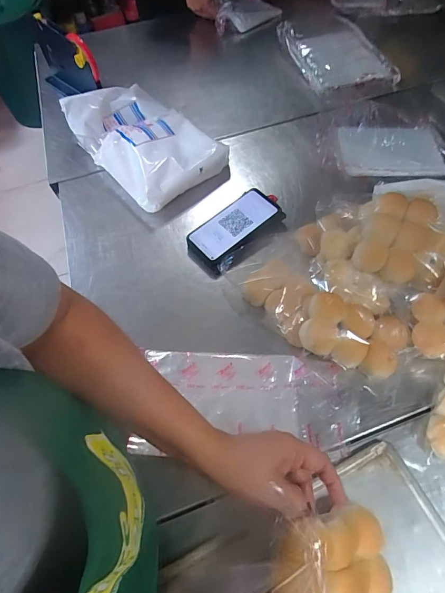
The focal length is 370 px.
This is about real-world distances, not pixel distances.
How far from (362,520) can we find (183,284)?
1.231 ft

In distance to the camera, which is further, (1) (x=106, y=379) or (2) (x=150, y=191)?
(2) (x=150, y=191)

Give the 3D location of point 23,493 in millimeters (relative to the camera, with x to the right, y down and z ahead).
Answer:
(-98, 96, 196)

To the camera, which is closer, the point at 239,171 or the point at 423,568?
the point at 423,568

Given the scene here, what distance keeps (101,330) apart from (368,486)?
347mm

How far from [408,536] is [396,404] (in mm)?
136

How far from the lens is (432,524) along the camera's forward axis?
417mm

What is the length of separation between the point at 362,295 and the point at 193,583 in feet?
1.26

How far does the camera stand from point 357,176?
2.152 ft

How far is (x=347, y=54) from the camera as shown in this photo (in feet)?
2.57

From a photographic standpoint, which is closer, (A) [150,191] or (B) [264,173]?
(A) [150,191]

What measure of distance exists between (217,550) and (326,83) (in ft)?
2.75

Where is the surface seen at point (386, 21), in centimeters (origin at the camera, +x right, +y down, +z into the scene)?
(44.4, -74.7, 91.2)

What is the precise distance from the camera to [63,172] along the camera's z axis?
717 millimetres

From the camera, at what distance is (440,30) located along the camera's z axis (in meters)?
0.90

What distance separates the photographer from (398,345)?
0.48 m

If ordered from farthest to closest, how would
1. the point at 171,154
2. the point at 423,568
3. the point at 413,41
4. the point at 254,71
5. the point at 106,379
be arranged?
1. the point at 413,41
2. the point at 254,71
3. the point at 171,154
4. the point at 423,568
5. the point at 106,379

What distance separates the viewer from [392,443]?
1.501 feet

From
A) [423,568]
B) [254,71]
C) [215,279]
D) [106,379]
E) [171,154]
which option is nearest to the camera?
[106,379]

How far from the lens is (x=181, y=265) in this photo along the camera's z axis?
1.995 feet

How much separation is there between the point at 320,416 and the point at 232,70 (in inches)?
31.57

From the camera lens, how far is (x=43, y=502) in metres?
0.21

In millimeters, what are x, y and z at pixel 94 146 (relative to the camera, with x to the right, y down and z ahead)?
(-244, -288, 678)
